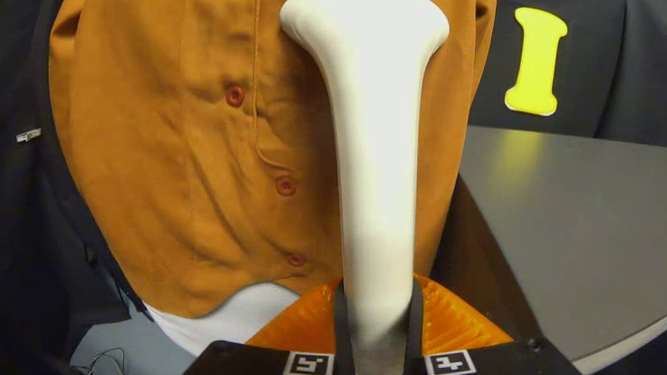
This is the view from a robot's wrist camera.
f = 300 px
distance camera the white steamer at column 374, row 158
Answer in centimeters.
11.4
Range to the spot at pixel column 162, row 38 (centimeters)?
17.8
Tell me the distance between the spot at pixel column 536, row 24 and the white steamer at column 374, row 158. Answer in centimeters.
71.7
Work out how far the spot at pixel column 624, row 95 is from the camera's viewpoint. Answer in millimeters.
504
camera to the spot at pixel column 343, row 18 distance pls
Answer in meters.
0.120
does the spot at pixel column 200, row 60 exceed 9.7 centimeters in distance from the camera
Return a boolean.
true
